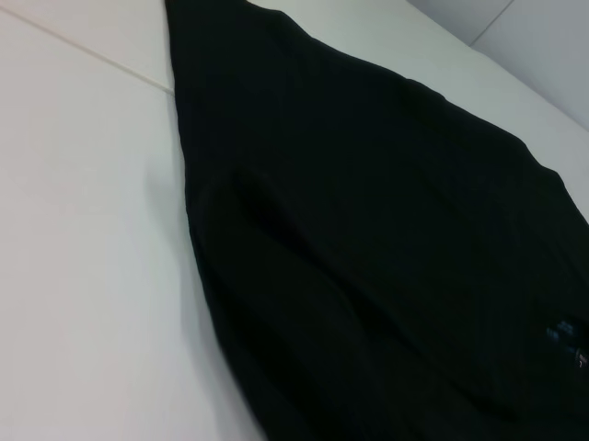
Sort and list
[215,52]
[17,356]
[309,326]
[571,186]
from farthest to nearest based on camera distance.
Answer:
1. [571,186]
2. [215,52]
3. [309,326]
4. [17,356]

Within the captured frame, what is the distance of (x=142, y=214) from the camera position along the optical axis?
0.236m

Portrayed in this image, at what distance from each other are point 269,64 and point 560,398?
0.942 ft

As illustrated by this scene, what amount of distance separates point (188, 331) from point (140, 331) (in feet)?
0.063

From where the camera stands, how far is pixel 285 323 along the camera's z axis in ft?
0.759

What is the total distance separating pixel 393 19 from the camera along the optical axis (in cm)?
72.7

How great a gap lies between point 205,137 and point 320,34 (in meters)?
0.269

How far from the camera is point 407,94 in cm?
52.6

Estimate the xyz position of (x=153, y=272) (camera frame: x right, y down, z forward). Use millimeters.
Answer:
(-53, 19, 219)

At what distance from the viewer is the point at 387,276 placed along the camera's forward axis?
31.3cm

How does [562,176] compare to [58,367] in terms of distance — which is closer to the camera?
[58,367]

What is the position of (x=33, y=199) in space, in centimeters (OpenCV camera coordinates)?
(-9.4, -0.9, 20.8)

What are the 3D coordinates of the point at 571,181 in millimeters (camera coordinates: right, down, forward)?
(358, -53, 715)

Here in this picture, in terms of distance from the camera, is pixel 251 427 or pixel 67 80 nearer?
pixel 251 427

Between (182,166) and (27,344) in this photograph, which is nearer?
(27,344)

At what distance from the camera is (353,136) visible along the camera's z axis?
410mm

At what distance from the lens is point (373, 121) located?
447 millimetres

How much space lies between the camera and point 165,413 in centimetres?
18.4

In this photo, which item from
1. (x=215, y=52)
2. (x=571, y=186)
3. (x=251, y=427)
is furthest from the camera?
(x=571, y=186)

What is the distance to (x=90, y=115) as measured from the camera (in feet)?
0.847

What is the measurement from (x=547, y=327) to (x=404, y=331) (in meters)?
0.156

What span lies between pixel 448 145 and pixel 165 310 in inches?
14.48

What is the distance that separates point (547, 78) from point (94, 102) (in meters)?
0.922
